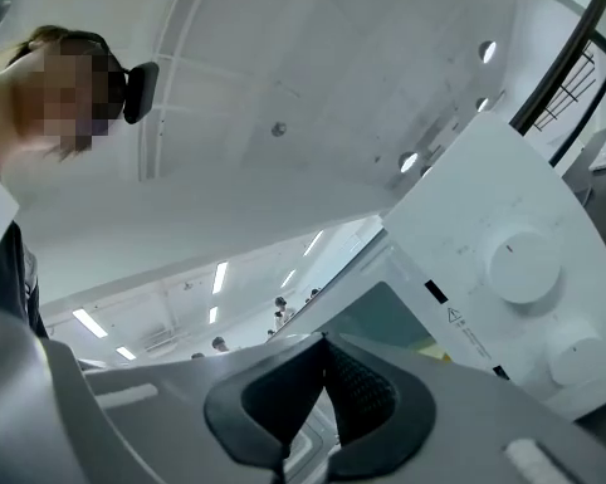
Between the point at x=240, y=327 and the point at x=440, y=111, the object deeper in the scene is the point at x=240, y=327.
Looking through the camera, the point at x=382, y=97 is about 293 cm away.
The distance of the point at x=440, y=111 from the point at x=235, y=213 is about 563 cm.
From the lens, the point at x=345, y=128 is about 323 cm away.
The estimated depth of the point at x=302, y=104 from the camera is 254 cm.
